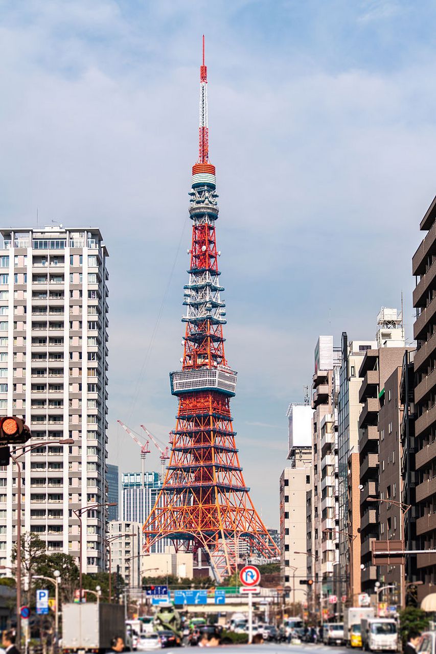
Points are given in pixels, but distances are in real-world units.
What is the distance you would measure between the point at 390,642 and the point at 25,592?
28167 millimetres

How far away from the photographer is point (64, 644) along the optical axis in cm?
5041

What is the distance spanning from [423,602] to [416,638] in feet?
89.2

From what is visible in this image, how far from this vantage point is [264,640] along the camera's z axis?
233 ft

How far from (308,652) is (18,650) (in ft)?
73.8

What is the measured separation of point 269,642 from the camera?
72812mm

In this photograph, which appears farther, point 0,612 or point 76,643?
point 0,612

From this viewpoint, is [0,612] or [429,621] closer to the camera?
[429,621]

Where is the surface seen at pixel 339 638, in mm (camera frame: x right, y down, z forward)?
(8346, 21498, 77812)

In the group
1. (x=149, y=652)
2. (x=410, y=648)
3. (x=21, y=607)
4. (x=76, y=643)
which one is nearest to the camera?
(x=149, y=652)

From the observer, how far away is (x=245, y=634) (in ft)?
246

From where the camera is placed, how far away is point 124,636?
57344mm

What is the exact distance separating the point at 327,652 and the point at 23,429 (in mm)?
8500

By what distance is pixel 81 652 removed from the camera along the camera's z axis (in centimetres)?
5112

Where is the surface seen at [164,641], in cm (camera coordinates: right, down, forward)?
(-350, 2075, 7438)

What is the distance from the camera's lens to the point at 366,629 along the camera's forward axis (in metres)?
66.2

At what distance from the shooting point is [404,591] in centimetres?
7950

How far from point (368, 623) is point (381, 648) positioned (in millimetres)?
2435

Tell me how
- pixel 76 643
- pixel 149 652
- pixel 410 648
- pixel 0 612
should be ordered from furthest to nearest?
1. pixel 0 612
2. pixel 76 643
3. pixel 410 648
4. pixel 149 652

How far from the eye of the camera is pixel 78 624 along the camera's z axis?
50.3m

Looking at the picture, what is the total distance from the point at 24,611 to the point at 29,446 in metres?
10.8

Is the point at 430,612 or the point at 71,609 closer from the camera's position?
the point at 71,609

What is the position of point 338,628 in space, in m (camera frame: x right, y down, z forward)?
(8.37, 21.03, 78.69)
